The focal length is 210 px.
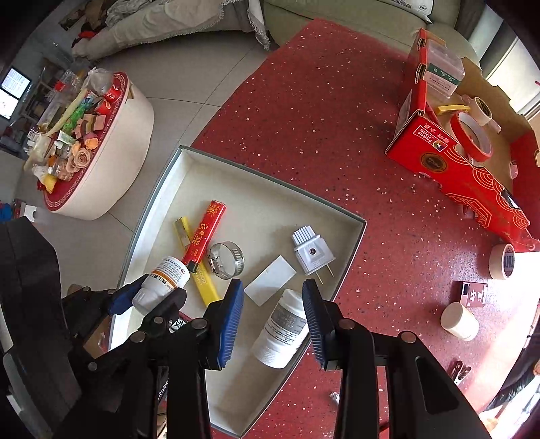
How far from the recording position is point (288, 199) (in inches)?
8.24

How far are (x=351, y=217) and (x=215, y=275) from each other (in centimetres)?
14.7

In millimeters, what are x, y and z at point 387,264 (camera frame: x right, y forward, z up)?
(126, 200, -37)

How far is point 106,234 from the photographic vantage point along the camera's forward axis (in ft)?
2.924

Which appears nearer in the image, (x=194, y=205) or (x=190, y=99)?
(x=194, y=205)

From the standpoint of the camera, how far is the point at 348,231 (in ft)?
0.652

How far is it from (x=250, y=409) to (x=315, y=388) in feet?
0.288

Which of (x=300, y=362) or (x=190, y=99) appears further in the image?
(x=190, y=99)

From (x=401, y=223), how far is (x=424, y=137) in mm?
99

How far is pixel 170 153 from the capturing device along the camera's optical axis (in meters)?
0.883

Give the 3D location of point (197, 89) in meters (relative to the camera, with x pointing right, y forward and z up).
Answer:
(-0.420, 0.923, 0.796)

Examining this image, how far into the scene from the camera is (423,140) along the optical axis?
14.8cm

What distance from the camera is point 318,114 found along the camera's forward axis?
229 millimetres

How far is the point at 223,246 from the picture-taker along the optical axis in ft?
0.685

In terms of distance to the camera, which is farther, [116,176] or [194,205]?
[116,176]

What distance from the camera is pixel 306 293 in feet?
0.350

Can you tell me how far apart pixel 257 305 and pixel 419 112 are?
0.797 ft
